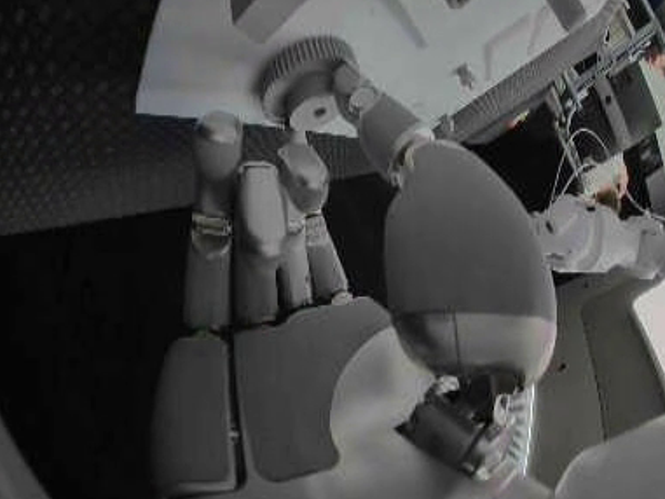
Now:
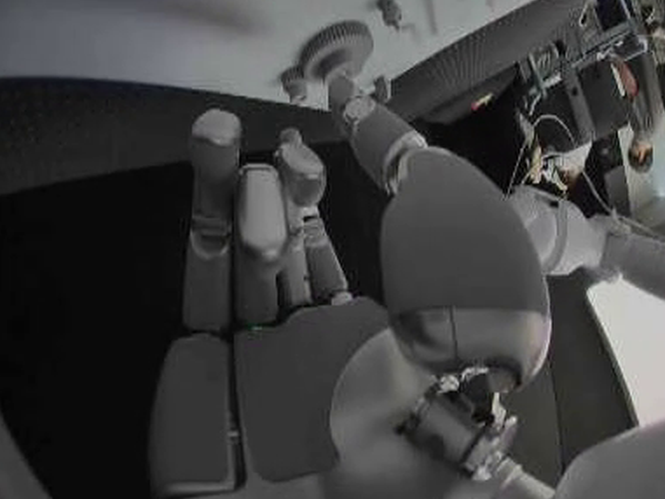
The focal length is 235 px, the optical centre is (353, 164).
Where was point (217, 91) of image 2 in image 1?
[338, 135]
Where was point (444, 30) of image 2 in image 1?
[494, 77]
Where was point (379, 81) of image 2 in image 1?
[441, 118]
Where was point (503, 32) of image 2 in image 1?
[539, 64]
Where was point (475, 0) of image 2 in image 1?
[519, 53]
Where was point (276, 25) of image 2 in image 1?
[395, 91]
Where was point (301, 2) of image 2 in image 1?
[414, 76]
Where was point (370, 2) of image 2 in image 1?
[452, 70]
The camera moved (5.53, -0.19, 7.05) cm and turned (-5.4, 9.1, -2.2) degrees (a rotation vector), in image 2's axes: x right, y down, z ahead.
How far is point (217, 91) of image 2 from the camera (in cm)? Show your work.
Match in image 1: (338, 135)
Lens distortion: too large to triangulate
Estimated depth ≈ 16.5 cm
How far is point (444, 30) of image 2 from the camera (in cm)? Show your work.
Match in image 1: (494, 77)
Lens distortion: too large to triangulate
Estimated depth ≈ 23.1 cm
